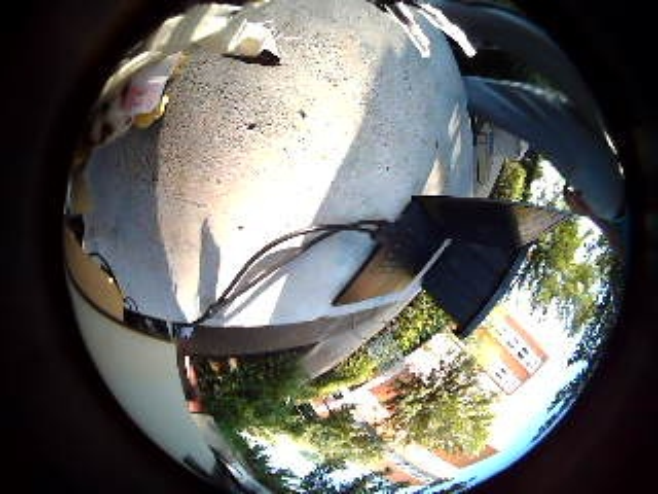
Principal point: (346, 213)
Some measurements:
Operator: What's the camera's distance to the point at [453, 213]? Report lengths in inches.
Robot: Approximately 8.5 inches.
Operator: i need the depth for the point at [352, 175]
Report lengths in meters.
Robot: About 0.156 meters from the camera.
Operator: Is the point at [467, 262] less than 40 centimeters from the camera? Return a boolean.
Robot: False
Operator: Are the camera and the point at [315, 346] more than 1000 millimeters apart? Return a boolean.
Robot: True
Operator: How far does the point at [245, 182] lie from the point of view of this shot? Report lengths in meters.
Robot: Around 0.104 meters.
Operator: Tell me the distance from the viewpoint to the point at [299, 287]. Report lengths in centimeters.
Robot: It's roughly 21.2 centimeters from the lens.
